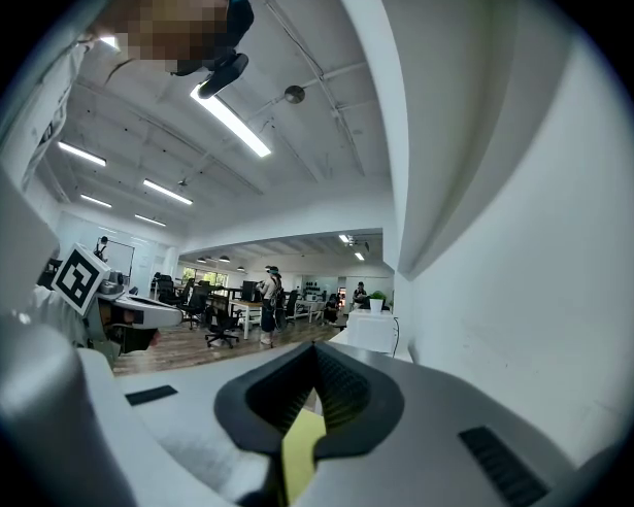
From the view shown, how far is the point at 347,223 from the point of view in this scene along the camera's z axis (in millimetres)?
2397

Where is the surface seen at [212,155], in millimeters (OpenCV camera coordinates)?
(-1945, -1882, 2359)

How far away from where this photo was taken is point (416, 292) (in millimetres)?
1229

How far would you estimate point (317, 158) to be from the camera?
7.953 feet

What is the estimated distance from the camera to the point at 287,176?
10.043 ft

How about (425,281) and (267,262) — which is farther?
(267,262)

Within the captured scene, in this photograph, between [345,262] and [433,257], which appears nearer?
[433,257]

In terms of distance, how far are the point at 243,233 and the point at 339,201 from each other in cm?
234.9

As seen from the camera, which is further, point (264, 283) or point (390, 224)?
point (264, 283)

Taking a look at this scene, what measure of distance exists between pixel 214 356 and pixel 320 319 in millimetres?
3969

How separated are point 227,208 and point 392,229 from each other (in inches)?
172.59

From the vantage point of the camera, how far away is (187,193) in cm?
351.8

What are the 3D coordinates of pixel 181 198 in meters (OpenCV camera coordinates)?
(-2.936, -1.249, 2.688)

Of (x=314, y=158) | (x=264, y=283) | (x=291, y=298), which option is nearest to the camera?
(x=314, y=158)

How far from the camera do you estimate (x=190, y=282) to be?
3742 mm

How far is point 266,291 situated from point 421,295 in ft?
8.38

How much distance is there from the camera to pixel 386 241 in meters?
2.03

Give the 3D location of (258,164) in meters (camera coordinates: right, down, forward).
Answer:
(-1.133, -1.745, 2.715)

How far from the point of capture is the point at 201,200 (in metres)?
3.97

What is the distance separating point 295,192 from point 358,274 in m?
3.23

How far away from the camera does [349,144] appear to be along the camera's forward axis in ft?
6.90

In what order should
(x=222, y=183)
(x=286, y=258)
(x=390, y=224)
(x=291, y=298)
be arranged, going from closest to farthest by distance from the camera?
(x=390, y=224), (x=222, y=183), (x=291, y=298), (x=286, y=258)

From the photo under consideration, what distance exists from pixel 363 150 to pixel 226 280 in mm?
5359
